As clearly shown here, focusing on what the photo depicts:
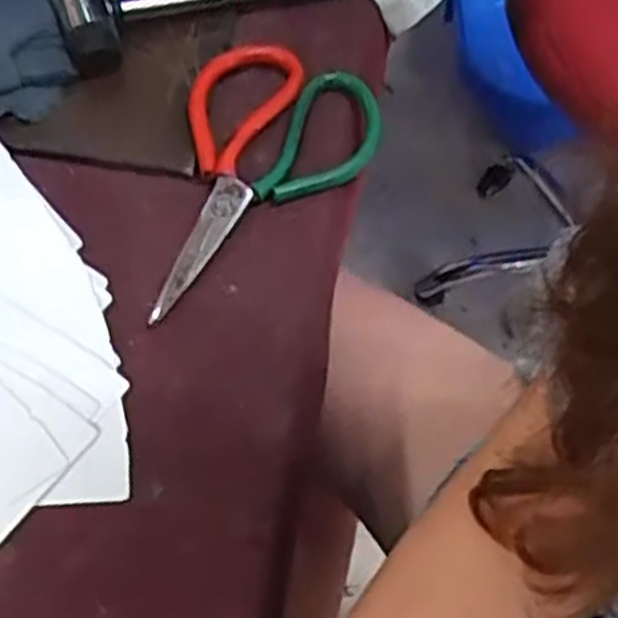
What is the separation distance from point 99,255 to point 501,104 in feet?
3.165

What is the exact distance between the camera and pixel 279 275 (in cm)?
48.3

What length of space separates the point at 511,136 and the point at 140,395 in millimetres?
1049

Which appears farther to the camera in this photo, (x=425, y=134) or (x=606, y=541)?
(x=425, y=134)

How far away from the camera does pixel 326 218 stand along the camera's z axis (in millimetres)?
503

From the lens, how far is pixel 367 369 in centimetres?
56.3

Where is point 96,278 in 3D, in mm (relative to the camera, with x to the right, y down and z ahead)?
(-108, -16, 456)

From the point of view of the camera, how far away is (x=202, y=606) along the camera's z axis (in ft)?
1.267

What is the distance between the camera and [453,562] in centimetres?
33.0

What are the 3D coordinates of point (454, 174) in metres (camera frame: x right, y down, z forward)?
(0.210, -0.195, 1.312)

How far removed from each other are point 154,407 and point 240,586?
0.094 metres

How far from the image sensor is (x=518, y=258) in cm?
123.2

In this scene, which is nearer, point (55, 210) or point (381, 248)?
point (55, 210)

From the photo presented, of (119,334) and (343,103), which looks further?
(343,103)

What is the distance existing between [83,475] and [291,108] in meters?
0.248

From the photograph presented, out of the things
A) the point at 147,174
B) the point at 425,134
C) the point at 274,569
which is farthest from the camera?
the point at 425,134

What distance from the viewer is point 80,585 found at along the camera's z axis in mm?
384

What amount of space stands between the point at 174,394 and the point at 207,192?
11.7 centimetres

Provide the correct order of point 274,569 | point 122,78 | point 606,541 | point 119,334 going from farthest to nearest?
point 122,78 > point 119,334 > point 274,569 > point 606,541

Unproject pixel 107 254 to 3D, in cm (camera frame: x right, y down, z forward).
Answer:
(-10.8, -2.9, 47.7)

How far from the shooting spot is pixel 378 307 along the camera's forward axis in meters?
0.557

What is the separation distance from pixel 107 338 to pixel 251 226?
0.335 ft

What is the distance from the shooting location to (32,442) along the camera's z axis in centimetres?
41.1
